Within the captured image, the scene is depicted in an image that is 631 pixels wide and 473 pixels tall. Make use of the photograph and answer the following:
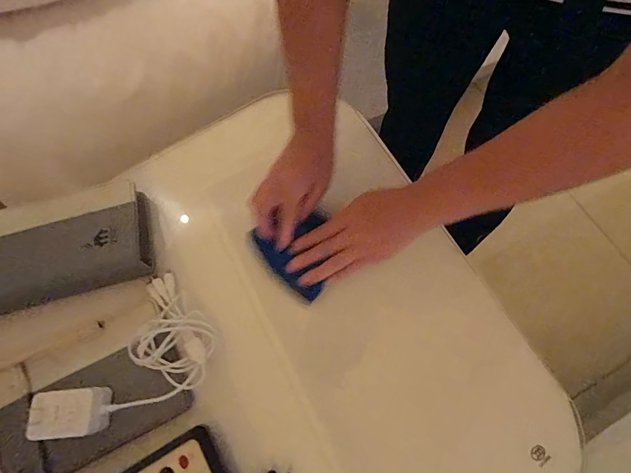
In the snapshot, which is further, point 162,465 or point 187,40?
point 187,40

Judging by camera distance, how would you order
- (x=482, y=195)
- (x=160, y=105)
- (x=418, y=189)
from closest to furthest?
(x=482, y=195) → (x=418, y=189) → (x=160, y=105)

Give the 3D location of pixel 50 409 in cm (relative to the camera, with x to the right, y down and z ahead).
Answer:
(-24.9, 16.3, 35.0)

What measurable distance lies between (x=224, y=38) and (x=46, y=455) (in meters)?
0.614

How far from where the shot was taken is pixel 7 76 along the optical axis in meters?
0.572

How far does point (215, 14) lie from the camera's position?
24.37 inches

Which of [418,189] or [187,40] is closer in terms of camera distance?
[418,189]

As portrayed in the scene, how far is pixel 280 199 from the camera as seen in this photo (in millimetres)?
405

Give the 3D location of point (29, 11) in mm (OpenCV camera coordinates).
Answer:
(-450, -355, 588)

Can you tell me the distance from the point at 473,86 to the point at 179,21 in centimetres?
48.8

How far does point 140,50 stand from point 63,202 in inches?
11.60

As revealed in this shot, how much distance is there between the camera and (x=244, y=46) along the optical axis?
0.615m

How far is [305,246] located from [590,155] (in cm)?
27.7

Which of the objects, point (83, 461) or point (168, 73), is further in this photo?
point (168, 73)

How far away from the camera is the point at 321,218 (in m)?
0.423

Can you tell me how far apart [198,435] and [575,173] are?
40.4 cm

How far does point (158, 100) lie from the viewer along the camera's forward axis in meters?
0.597

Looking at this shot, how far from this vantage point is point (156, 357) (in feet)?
1.238

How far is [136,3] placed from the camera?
23.67 inches

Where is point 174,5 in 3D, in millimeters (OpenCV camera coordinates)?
(-231, -382, 605)

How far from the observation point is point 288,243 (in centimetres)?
41.8

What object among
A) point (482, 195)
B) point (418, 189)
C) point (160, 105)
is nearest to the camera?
point (482, 195)

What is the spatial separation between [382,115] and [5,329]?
582 millimetres
